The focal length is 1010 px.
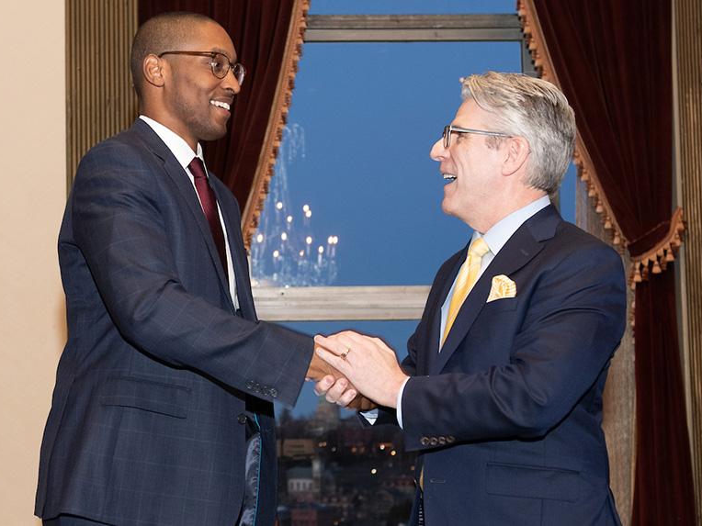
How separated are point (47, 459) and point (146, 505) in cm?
29

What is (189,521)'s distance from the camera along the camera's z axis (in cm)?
234

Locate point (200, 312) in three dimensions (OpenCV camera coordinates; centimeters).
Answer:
(-35, 12, 237)

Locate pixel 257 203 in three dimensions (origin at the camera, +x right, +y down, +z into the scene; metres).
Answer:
(-0.47, -0.30, 5.08)

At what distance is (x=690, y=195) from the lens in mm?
4917

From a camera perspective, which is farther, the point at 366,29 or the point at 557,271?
the point at 366,29

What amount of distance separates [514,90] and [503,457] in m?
0.90

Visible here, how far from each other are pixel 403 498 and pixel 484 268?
3008mm

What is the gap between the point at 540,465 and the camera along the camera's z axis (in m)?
2.18

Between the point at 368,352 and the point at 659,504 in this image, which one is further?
the point at 659,504

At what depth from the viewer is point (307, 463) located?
528 cm

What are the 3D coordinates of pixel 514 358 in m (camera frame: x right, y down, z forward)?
(0.36, 0.21, 2.21)

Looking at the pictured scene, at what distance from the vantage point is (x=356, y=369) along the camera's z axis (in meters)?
2.48

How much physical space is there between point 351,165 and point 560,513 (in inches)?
141

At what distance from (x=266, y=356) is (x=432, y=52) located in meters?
3.57

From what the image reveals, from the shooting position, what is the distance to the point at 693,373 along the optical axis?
4882 millimetres

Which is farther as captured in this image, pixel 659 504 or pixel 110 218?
pixel 659 504

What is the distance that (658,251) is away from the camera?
493 centimetres

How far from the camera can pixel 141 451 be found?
91.2 inches

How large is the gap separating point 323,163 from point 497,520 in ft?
11.7

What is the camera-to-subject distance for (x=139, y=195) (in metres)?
2.48
